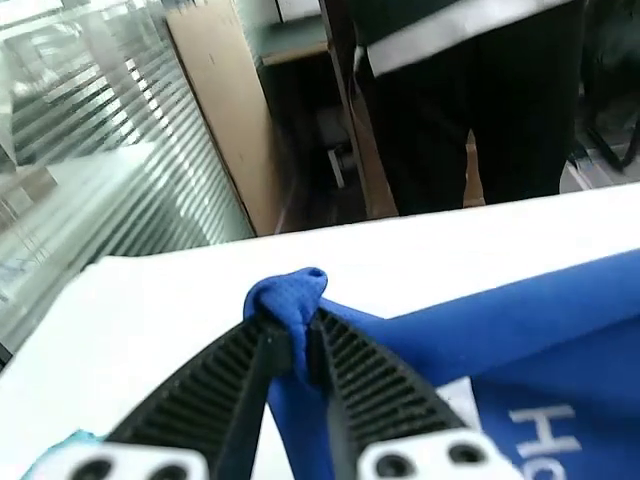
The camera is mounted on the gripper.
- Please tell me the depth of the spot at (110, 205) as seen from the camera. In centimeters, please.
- Around 103.2 cm.
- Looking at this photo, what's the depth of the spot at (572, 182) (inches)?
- That's 65.4 in.
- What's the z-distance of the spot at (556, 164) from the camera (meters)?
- Looks like 0.934 m.
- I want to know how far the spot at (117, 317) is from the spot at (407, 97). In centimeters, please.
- 65.6 cm
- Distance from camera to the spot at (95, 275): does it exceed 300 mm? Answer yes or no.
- yes
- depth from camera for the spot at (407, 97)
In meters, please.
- Approximately 0.892 m.
